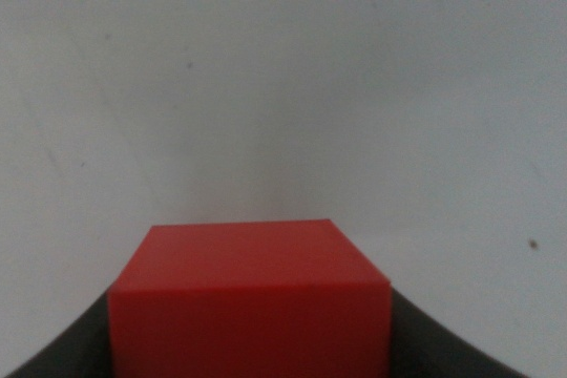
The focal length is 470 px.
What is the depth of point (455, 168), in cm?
17.7
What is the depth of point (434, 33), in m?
0.172
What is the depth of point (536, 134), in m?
0.179
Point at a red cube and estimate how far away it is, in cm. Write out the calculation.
Location: (246, 299)
Edges: (108, 299), (390, 299)
Size in pixels = 390 - 108 = 282 px
Actual size ≈ 5.5 cm
Depth = focal length * actual size / size in pixels = 470 * 5.5 / 282 = 9.2 cm
